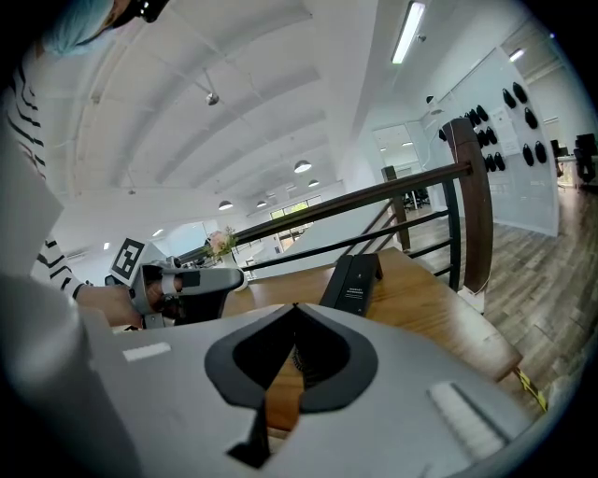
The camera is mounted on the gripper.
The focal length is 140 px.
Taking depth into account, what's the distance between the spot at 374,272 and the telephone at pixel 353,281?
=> Approx. 0.068 m
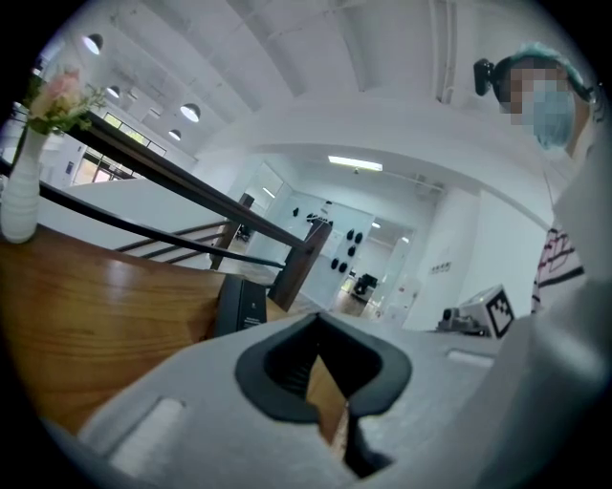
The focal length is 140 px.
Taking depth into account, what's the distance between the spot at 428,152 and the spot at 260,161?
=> Approx. 3.388 m
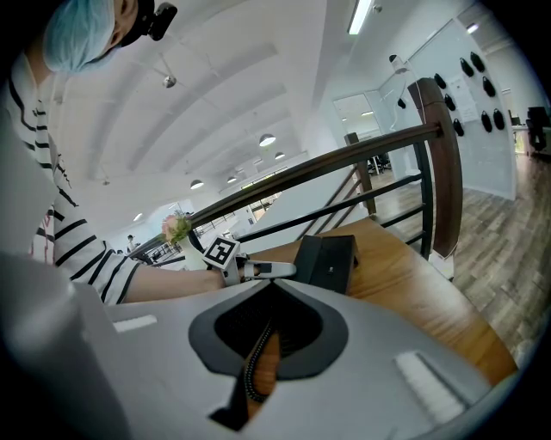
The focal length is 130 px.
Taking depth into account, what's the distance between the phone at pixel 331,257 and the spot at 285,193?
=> Approx. 2.044 m
